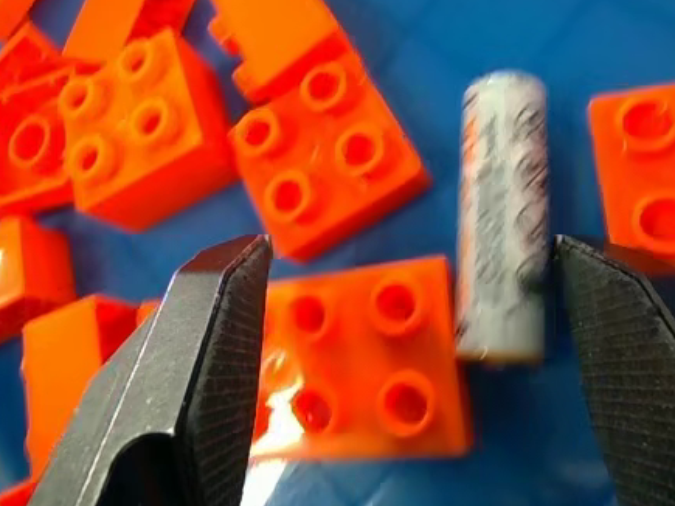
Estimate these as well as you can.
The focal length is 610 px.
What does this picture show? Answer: It shows a dark two-fingered gripper over a blue surface, with orange toy bricks and a pale, narrow ridged piece standing out among them.
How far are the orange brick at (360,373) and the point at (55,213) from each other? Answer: 93 mm
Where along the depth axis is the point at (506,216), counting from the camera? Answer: 99 mm
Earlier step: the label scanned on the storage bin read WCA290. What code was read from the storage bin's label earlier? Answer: The label on the storage bin read WCA290.
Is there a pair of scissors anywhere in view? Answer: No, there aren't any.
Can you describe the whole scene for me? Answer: Many bright orange toy bricks with round studs are scattered over a blue surface, more of them toward the left. A narrow whitish-grey piece with a bumpy side lies among them to the right of centre. Two dark, ridged gripper fingers reach in from the lower left and right.
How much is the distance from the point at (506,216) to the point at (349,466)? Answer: 51 mm
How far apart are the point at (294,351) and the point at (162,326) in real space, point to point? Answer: 34 mm
